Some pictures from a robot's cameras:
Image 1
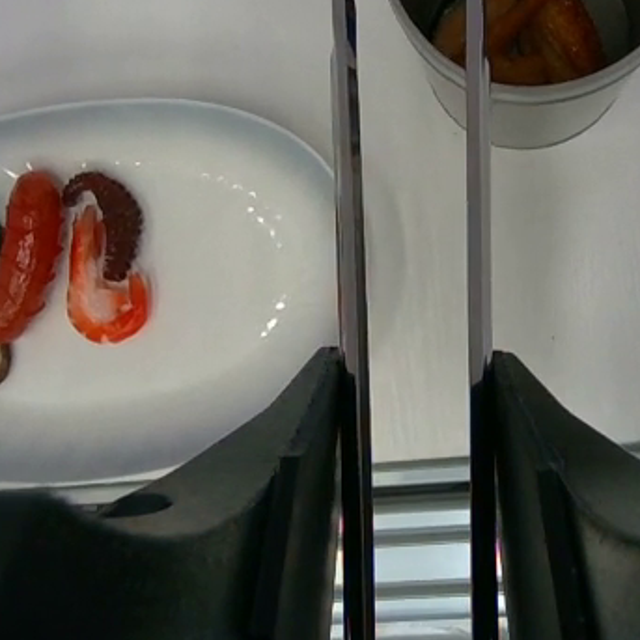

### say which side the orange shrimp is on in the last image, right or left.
left

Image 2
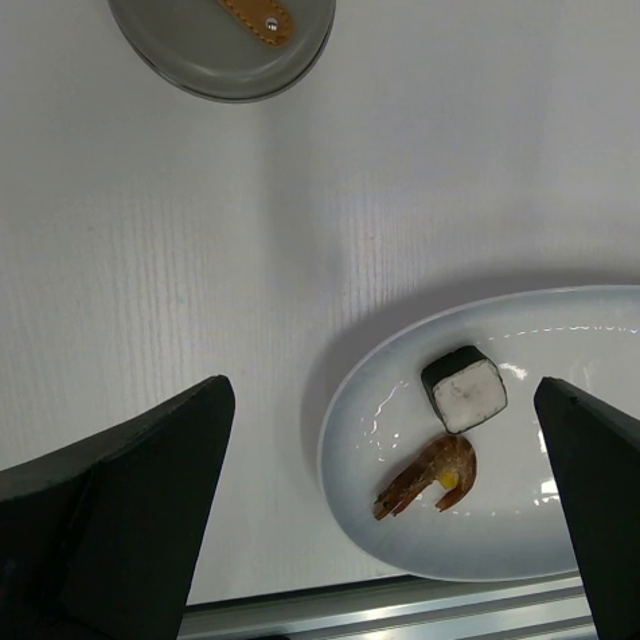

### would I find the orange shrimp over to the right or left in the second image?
right

